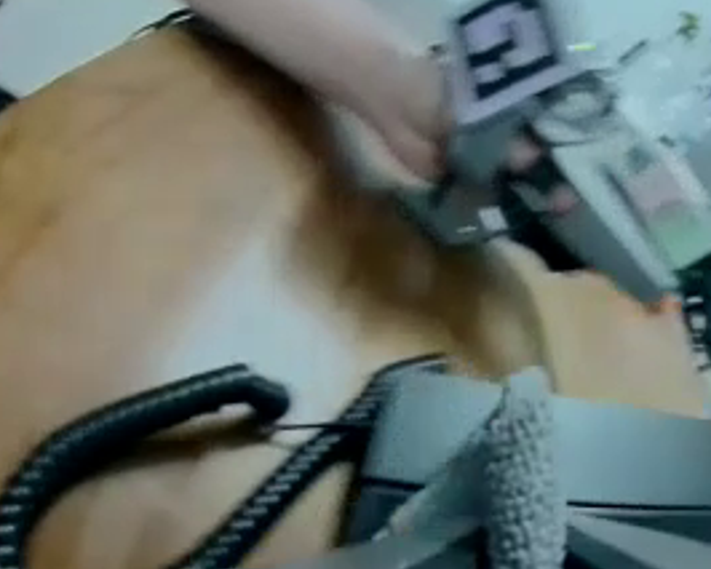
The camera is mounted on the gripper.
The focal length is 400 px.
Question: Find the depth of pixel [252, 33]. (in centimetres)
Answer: 26.0 cm.

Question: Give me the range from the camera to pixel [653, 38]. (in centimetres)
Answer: 176.4 cm.

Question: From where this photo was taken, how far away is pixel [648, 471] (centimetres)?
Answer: 12.1 cm.

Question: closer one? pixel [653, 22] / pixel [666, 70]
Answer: Pixel [666, 70].

